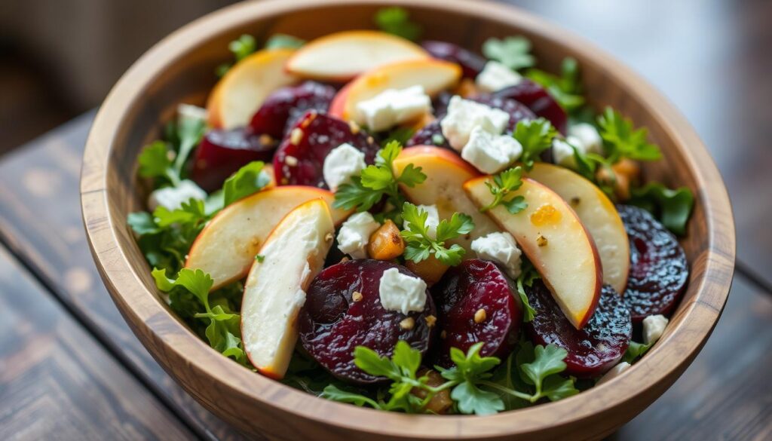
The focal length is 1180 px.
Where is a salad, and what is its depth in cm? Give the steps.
Pixel: (414, 224)
Edge pixels: (139, 174), (687, 266)
Span in the image = √((687 - 139)² + (266 - 174)²) = 556 px
Actual span ≈ 22.0 cm
Distance = focal length × actual span / span in the image = 1180 × 22.0 / 556 = 46.7 cm
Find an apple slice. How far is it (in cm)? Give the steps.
Pixel: (284, 286)
Edge pixels: (256, 366), (312, 200)
Span in the image = √((312 - 256)² + (366 - 200)²) = 175 px
Actual span ≈ 6.6 cm
Distance = focal length × actual span / span in the image = 1180 × 6.6 / 175 = 44.5 cm
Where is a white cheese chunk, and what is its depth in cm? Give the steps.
Pixel: (392, 107)
Edge pixels: (354, 118), (429, 97)
Span in the image = √((429 - 354)² + (118 - 97)²) = 78 px
Actual span ≈ 3.3 cm
Distance = focal length × actual span / span in the image = 1180 × 3.3 / 78 = 49.9 cm
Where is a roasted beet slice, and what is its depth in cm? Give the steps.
Pixel: (356, 318)
Edge pixels: (299, 316), (430, 321)
Span in the image = √((430 - 299)² + (321 - 316)²) = 131 px
Actual span ≈ 4.8 cm
Distance = focal length × actual span / span in the image = 1180 × 4.8 / 131 = 43.2 cm
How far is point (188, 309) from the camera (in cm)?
46.2
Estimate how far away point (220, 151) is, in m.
0.512
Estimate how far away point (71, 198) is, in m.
0.587
